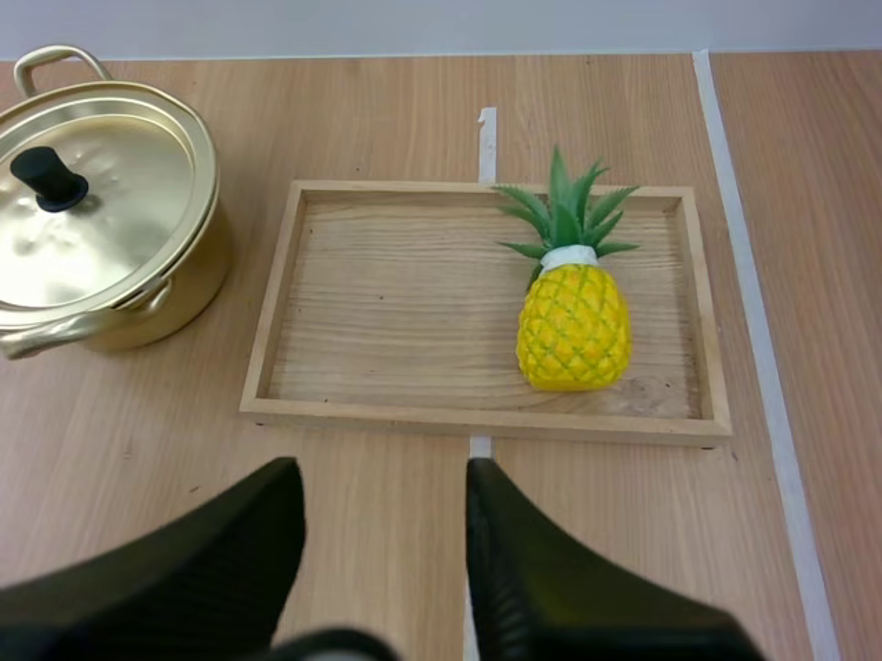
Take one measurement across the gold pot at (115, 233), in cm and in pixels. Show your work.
Real size: about 16.6 cm
Edge pixels: (115, 80), (115, 349)
Size in pixels = 349 - 80 = 269 px
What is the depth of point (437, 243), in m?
0.34
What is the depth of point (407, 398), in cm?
30.3
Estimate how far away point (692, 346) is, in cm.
30.5
